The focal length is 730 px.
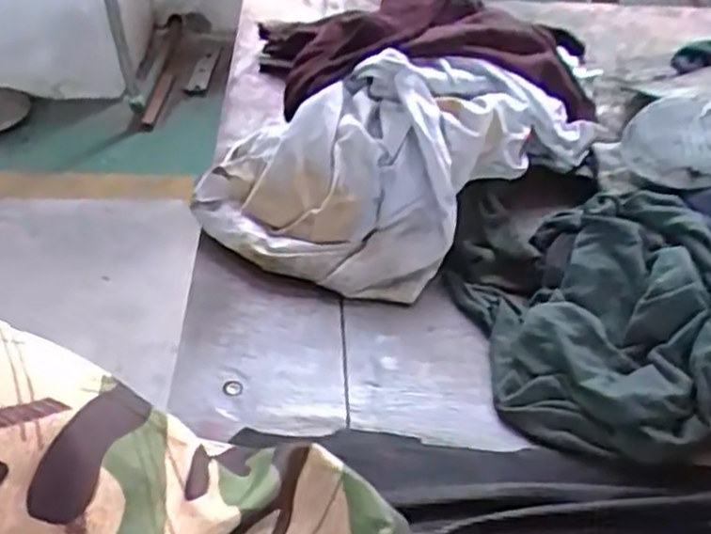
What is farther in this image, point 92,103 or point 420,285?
point 92,103

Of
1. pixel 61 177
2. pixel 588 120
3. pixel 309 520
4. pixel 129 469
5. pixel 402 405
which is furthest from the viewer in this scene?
pixel 61 177

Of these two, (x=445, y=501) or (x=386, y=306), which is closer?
(x=445, y=501)

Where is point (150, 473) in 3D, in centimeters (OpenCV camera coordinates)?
(-6.9, 7.0, 24.8)

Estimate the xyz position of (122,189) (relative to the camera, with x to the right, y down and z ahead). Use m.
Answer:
(-0.545, -0.182, 1.720)

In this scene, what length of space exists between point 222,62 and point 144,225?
31.50 inches

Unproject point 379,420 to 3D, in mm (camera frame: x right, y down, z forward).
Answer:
(14, 91, 435)

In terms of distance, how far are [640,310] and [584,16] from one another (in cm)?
60.3

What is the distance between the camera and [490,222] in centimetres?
55.9

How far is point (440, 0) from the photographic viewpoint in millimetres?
641

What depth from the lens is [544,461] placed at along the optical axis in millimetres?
415

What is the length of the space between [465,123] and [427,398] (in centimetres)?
20.5

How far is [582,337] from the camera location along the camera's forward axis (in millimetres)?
455

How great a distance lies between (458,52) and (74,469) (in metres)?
0.470

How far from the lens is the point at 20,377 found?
0.236 metres

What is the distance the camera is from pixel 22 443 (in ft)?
0.746

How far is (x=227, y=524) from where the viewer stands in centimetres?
24.0

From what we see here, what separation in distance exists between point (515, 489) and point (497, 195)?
25.3 centimetres

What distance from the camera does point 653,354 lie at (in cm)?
44.1

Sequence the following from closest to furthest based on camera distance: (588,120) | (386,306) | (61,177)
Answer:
(386,306) → (588,120) → (61,177)

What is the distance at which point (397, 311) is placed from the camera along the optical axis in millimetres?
507

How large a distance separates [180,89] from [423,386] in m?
1.703

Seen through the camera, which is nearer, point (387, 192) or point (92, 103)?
point (387, 192)
